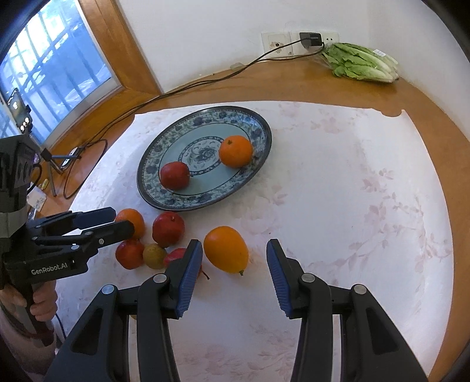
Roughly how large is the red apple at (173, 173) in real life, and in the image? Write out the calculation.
Real size ≈ 3.1 cm
Endpoints: (170, 162), (179, 190)
Size in the image = √((179 - 170)² + (190 - 162)²) = 29 px
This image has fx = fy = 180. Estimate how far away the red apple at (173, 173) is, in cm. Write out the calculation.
Depth = focal length × real size / size in the image = 180 × 3.1 / 29 = 19.2 cm
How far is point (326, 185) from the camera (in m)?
0.161
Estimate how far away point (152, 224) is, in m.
0.187
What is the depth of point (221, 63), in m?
0.420
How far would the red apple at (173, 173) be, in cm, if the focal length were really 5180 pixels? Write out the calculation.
Depth = focal length × real size / size in the image = 5180 × 3.1 / 29 = 553.7 cm
